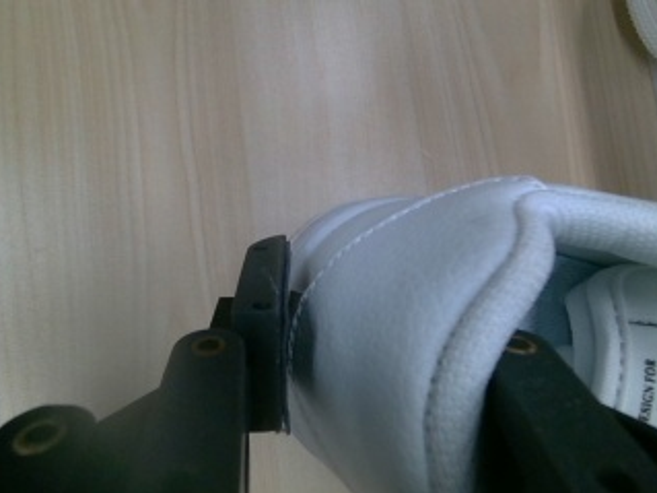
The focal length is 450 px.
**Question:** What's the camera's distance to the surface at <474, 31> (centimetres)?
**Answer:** Approximately 22.6 centimetres.

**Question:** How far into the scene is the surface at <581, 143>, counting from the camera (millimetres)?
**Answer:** Approximately 230 millimetres.

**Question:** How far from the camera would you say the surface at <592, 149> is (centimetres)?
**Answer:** Approximately 23.1 centimetres.

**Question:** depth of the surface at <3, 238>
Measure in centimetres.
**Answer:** Approximately 17.7 centimetres.

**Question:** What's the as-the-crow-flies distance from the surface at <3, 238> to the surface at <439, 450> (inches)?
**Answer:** Approximately 7.5 inches.

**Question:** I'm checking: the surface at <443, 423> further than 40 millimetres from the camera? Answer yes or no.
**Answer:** Yes.

